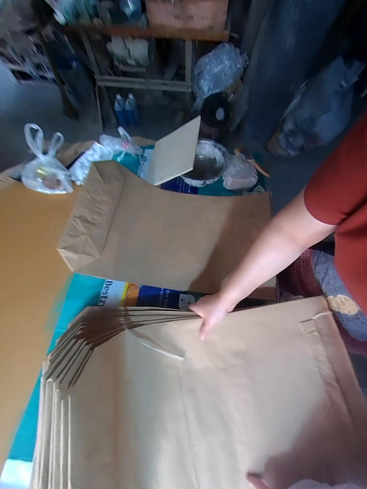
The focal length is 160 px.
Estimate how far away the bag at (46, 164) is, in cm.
65.3
